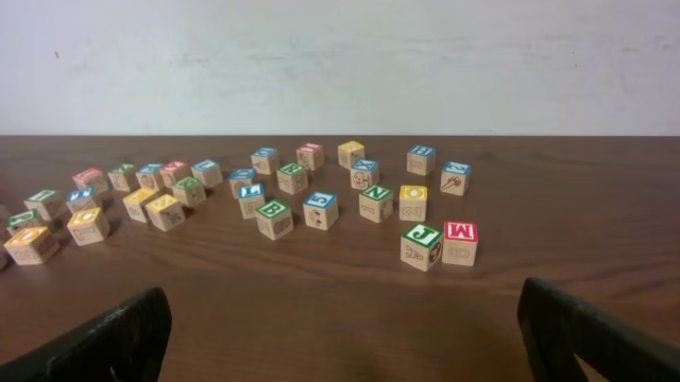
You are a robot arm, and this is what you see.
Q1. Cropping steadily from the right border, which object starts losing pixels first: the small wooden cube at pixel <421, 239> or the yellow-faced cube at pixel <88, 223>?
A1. The small wooden cube

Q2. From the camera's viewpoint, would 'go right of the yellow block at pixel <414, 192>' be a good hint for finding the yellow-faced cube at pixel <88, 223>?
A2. No

